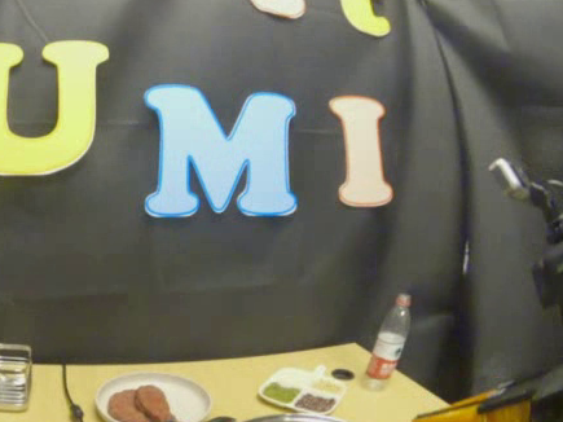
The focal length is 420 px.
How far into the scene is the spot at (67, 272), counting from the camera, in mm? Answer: Depth: 724 millimeters.
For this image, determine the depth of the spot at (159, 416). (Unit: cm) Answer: Maybe 59.2 centimeters.
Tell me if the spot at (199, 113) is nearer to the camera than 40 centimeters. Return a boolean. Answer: false
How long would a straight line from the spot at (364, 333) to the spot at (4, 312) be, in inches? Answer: It comes to 37.7 inches.
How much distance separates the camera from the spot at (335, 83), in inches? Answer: It's roughly 41.2 inches from the lens.
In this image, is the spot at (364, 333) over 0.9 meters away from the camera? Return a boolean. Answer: true
